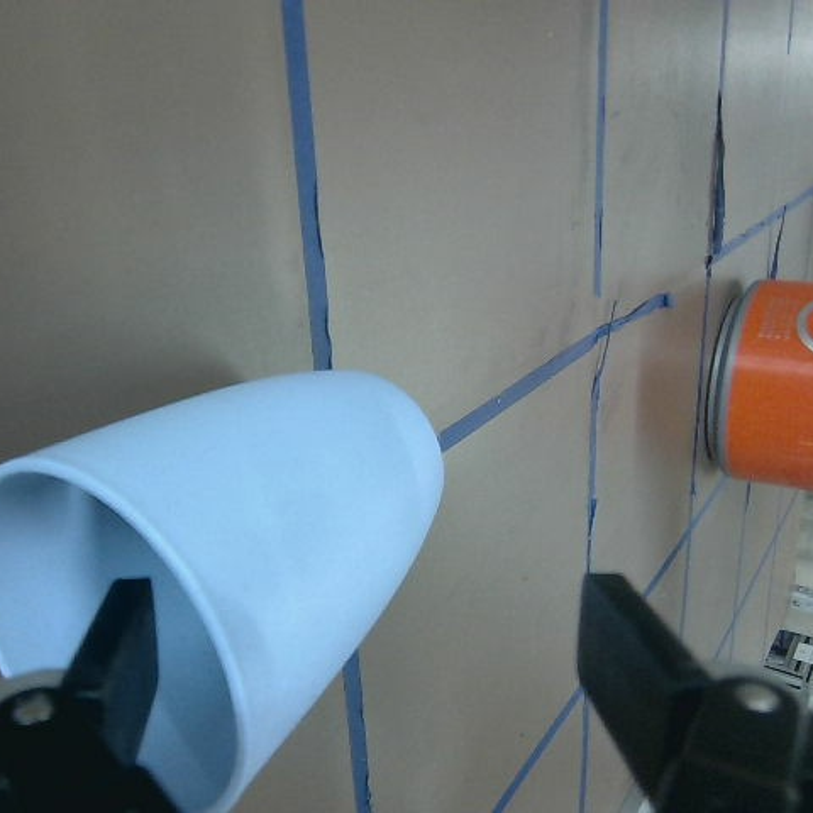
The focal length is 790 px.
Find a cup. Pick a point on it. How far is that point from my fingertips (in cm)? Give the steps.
Where the fingertips would meet: pixel (369, 595), depth: about 15.9 cm
Cup: pixel (273, 500), depth: about 15.2 cm
Forward = object depth - fingertip depth = 15.2 - 15.9 = -0.7 cm
Right of the fingertips: about -1.9 cm
Down from the fingertips: about -2.0 cm
Total distance = sqrt(forward^2 + right^2 + down^2) = sqrt((-0.7)^2 + (-1.9)^2 + (-2.0)^2) = 2.8 cm
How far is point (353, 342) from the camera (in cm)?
27.3
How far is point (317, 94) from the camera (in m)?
0.240
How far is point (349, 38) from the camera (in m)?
0.248
